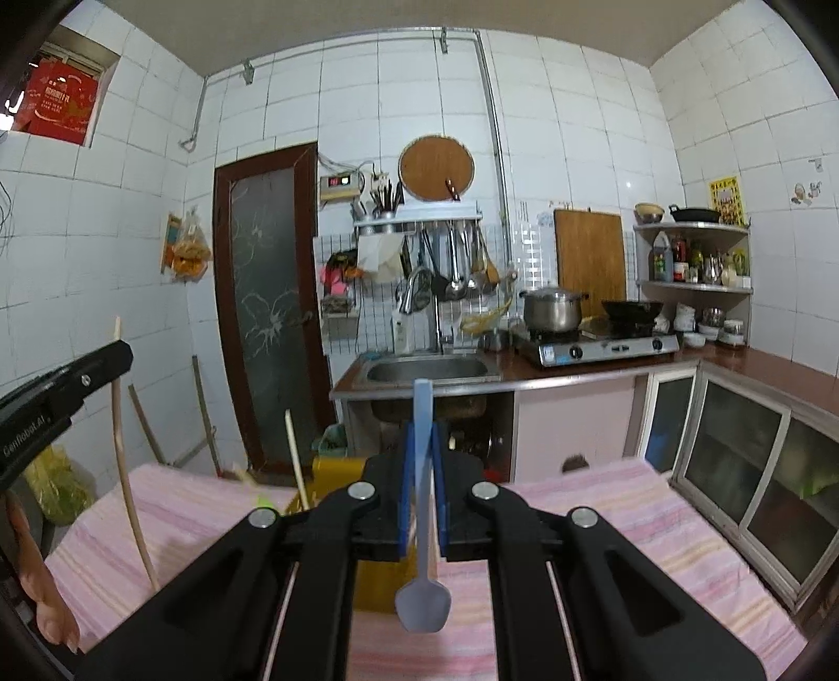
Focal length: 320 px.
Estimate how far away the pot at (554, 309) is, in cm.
123.7
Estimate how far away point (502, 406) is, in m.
1.144
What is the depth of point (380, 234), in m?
1.375
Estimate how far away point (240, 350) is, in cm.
162.8
